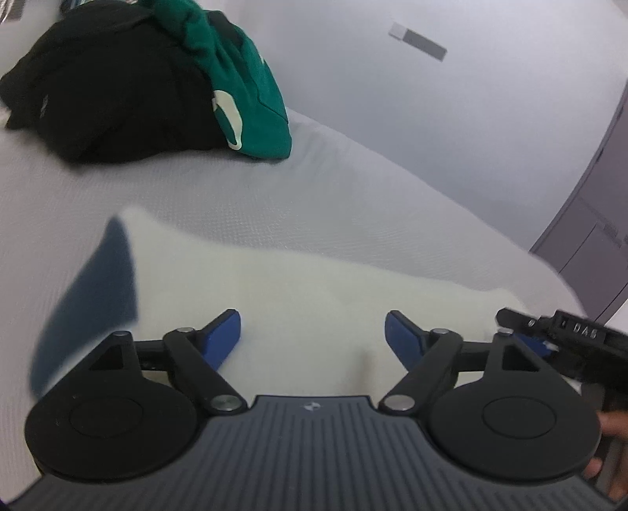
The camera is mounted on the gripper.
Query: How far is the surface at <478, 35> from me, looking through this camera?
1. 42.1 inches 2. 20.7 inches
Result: 1.
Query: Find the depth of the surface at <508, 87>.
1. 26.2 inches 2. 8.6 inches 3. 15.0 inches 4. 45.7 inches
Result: 4.
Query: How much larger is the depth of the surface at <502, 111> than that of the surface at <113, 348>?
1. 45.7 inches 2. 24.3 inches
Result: 1.
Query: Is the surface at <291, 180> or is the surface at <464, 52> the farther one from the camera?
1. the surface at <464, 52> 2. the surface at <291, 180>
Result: 1.
